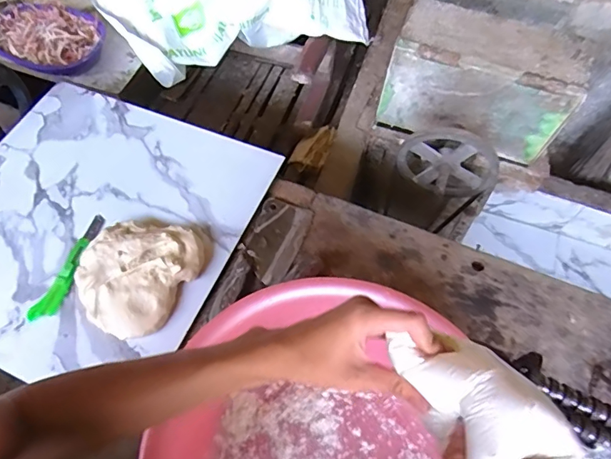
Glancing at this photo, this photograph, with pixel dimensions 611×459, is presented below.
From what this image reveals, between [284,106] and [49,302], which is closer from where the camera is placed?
[49,302]

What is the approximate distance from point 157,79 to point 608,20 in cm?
138.3

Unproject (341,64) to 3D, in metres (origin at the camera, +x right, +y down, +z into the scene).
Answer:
(0.107, -0.500, 1.462)

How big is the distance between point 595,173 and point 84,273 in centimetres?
178.2

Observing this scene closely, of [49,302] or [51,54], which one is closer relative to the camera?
[49,302]

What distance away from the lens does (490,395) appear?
1.073ft

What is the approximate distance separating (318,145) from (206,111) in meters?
0.340

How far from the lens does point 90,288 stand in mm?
651

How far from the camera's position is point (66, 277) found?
2.249 ft

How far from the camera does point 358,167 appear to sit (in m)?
1.136

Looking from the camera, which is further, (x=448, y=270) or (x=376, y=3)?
(x=376, y=3)

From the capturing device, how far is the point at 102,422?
0.368m

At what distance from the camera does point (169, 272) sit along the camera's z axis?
2.198 ft

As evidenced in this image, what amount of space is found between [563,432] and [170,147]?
0.706 m

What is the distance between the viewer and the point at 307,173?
49.56 inches

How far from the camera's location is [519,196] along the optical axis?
166.7 centimetres

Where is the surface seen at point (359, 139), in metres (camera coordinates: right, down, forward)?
(0.124, -0.208, 1.121)

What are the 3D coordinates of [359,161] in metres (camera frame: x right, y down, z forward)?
(0.127, -0.161, 1.145)

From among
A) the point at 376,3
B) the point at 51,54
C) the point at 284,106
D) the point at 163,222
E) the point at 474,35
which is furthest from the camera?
the point at 376,3

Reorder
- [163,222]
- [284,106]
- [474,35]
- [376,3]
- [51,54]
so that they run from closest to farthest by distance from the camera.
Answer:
[163,222] → [474,35] → [51,54] → [284,106] → [376,3]

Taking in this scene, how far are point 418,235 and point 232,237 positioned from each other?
295 millimetres

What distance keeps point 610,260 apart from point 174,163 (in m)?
1.582

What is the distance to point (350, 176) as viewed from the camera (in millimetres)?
1123
